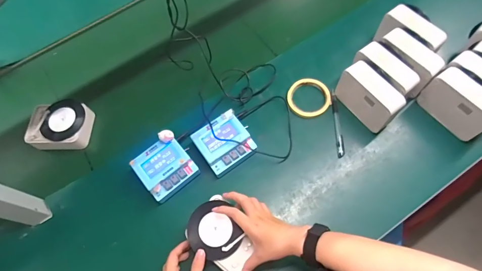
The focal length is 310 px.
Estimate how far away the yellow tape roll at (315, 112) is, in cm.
69.5
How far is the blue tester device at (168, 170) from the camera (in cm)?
62.4
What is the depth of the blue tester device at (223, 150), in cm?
64.4
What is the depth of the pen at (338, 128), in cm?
67.0
